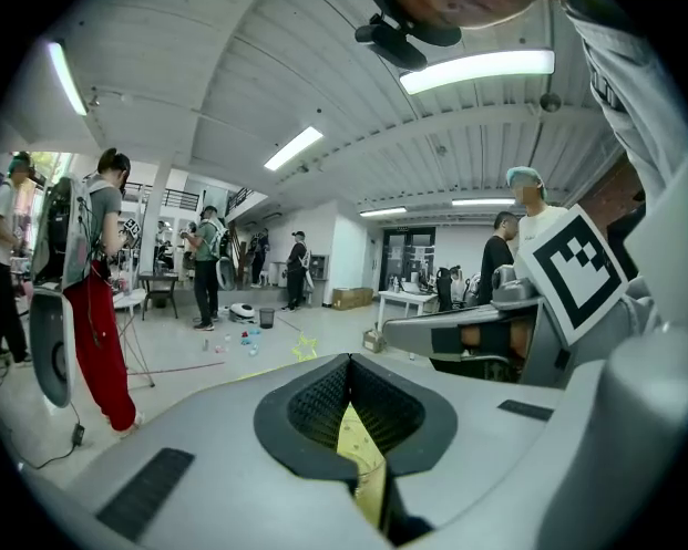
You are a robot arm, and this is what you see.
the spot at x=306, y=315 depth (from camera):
12 feet
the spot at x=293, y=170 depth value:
10 feet
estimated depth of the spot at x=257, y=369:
5 feet
